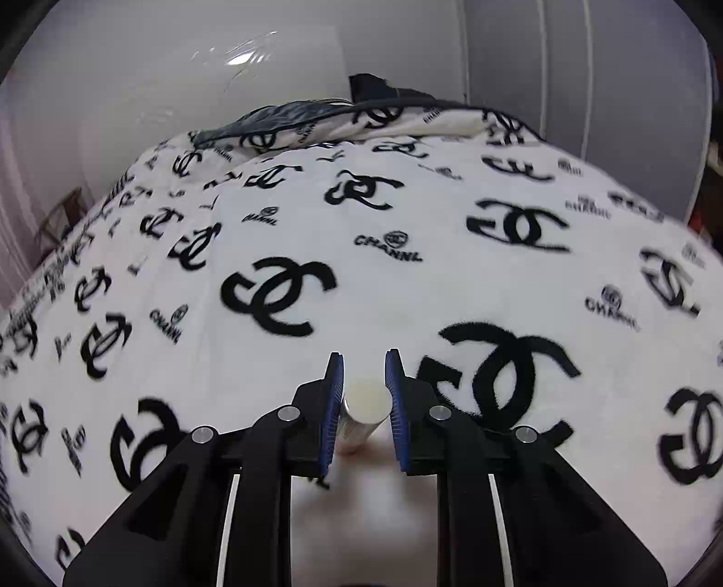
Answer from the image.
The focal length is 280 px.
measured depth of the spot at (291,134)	53.9 cm
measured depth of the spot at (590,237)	23.1 cm
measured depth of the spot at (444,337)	18.6 cm
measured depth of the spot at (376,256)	25.0 cm
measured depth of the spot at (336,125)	52.1 cm
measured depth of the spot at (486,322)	18.9 cm
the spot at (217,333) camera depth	21.5 cm
